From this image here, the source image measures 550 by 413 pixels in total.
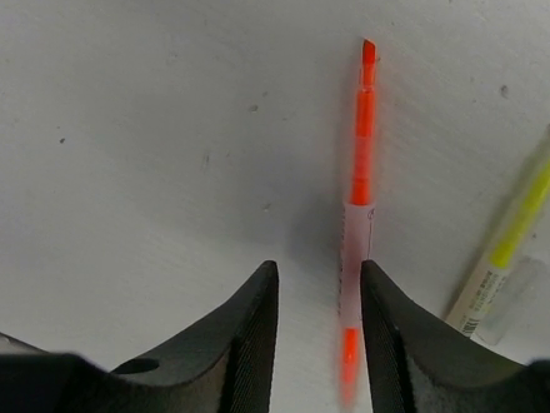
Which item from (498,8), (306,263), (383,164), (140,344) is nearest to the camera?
(498,8)

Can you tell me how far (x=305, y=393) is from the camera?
0.197 m

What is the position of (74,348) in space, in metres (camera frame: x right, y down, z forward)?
(-0.077, 0.055, 0.199)

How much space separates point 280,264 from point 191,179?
41 mm

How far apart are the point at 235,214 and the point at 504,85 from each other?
0.088m

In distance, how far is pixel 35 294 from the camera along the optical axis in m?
0.187

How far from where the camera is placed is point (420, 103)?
132mm

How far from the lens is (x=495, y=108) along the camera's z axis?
0.426ft

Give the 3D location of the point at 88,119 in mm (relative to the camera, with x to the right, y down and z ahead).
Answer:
(-54, -25, 149)

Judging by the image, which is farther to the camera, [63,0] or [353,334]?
[353,334]

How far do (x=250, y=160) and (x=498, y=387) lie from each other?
0.117 m

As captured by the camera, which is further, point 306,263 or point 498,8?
point 306,263

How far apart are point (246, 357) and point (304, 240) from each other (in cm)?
7.7

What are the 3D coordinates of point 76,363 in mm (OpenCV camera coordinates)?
(-14, 11, 37)

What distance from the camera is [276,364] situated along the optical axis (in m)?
0.191

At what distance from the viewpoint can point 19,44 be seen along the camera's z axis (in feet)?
0.460

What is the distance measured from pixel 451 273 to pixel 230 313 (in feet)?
0.290

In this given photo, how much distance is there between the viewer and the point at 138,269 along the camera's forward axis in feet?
0.576

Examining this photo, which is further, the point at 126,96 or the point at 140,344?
the point at 140,344

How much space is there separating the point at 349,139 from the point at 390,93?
0.058ft

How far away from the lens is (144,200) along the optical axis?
0.161 metres

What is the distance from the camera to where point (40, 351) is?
0.675ft

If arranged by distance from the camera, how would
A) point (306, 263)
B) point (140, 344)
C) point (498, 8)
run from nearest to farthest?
point (498, 8) → point (306, 263) → point (140, 344)
